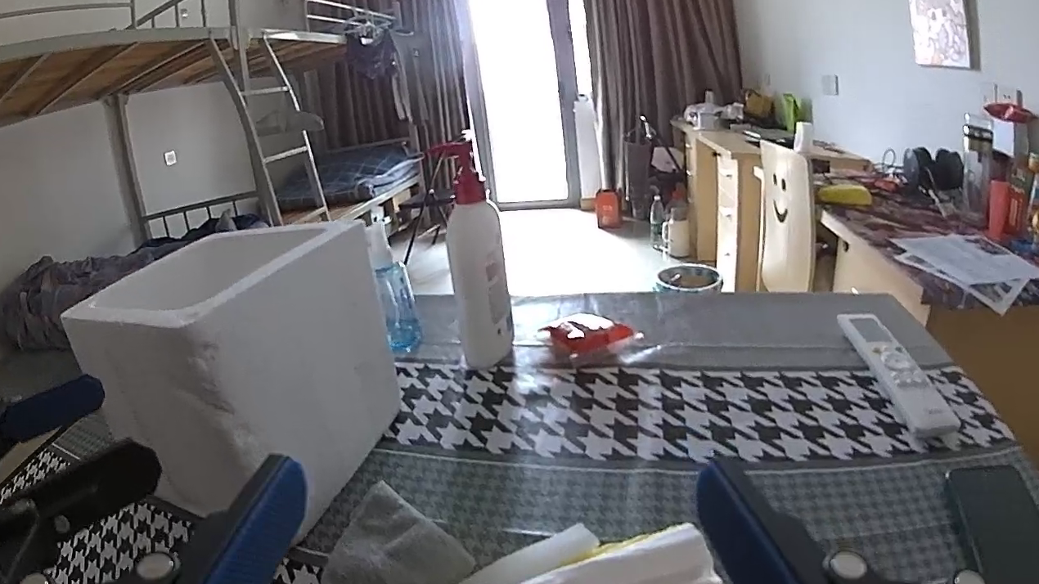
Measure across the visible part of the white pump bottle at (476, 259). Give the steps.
True size ≈ 19.7 cm
Edges: (458, 142), (494, 364)
Size in pixels = √((494 − 458)² + (364 − 142)²) = 225 px
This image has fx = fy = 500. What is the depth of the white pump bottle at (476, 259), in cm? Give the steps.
Distance from the camera = focal length × true size / size in pixels = 500 × 19.7 / 225 = 43.8 cm
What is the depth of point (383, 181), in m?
3.27
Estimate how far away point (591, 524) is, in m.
0.28
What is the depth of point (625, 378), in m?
0.41
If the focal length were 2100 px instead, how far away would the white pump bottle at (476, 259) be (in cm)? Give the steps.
Distance from the camera = focal length × true size / size in pixels = 2100 × 19.7 / 225 = 183.9 cm
